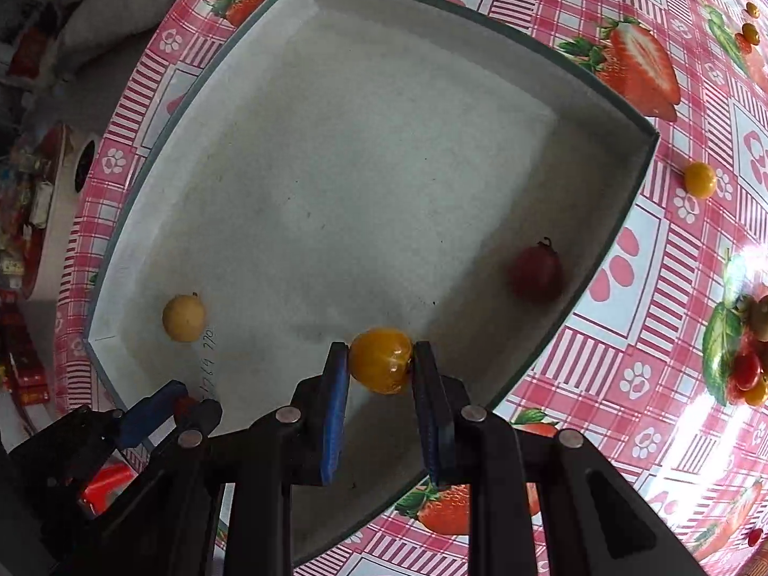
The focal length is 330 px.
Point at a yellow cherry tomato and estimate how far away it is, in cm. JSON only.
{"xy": [379, 357], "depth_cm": 10.7}
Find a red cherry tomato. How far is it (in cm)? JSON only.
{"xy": [535, 271], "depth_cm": 11.6}
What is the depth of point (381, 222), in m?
0.146
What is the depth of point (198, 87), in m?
0.144
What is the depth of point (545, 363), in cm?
12.9
